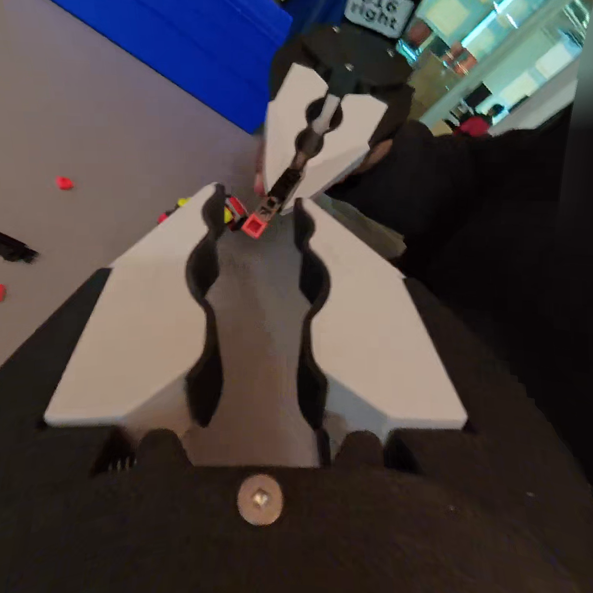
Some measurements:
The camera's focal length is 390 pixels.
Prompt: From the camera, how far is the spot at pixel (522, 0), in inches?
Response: Around 167.1 inches.

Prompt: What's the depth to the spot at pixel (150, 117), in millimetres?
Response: Maybe 313 millimetres.

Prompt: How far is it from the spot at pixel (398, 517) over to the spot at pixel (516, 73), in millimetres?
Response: It comes to 4804 millimetres.

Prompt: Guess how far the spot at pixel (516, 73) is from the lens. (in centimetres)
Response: It's about 370.1 centimetres away.

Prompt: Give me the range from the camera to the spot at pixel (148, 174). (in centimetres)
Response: About 27.3 centimetres from the camera.

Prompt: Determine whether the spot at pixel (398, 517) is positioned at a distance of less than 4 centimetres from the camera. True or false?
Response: False

